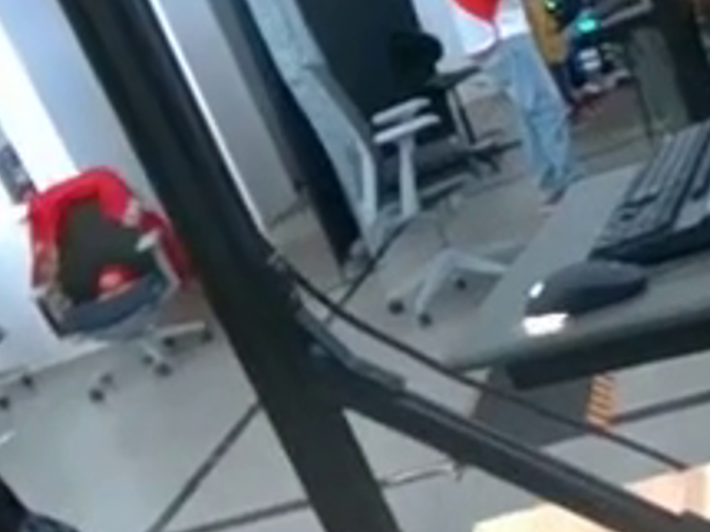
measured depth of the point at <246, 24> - 486.3 cm
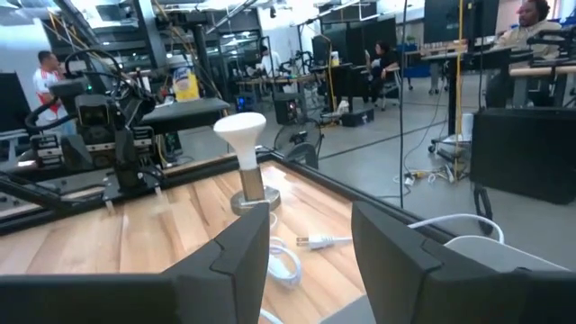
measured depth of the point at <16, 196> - 59.3 cm
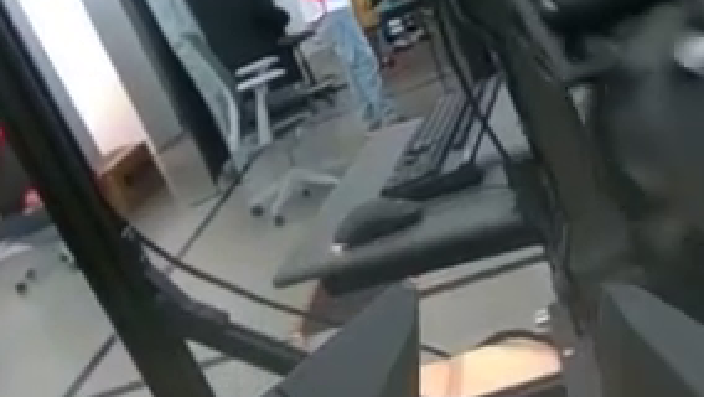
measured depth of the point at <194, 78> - 465.3 cm
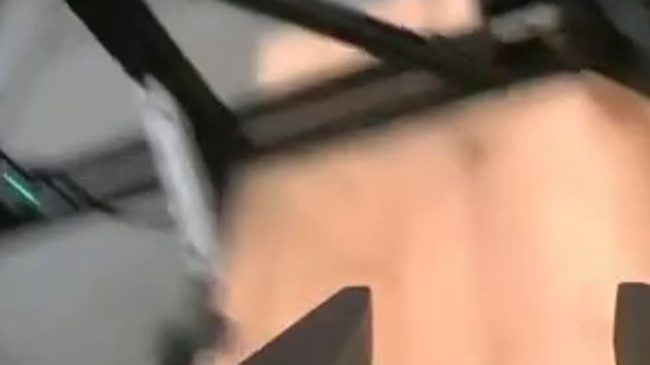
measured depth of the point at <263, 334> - 50.9 cm
